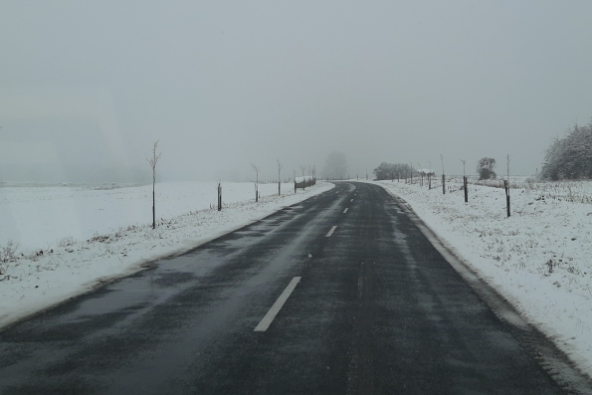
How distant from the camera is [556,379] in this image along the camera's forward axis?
3.87 m

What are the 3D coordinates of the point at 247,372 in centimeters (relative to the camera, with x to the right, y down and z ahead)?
(-48, 175, 404)

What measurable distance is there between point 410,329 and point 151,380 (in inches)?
125

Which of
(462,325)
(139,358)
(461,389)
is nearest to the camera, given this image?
(461,389)

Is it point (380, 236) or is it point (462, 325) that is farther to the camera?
point (380, 236)

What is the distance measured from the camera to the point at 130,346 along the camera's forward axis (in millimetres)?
4809

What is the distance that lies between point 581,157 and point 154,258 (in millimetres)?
50106

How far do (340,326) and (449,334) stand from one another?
1385mm

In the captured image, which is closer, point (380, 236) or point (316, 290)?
point (316, 290)

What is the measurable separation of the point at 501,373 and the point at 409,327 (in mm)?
1440

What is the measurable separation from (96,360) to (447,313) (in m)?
4.65

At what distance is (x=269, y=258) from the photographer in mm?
10261

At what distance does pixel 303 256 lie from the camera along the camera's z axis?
10480 millimetres

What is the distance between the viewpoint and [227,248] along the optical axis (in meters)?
11.9

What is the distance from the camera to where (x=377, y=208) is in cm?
2483

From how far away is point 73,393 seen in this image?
12.1ft

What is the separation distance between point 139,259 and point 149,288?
9.84 ft

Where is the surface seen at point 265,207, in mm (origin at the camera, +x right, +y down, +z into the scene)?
(-1974, 679, 26596)

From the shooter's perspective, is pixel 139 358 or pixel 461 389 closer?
pixel 461 389

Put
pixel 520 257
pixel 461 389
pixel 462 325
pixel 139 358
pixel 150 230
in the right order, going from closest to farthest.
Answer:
pixel 461 389
pixel 139 358
pixel 462 325
pixel 520 257
pixel 150 230

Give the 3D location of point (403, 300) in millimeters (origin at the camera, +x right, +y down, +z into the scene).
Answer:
(1761, 1698, 6582)

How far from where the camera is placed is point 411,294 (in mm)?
7003

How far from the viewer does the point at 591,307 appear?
598 cm
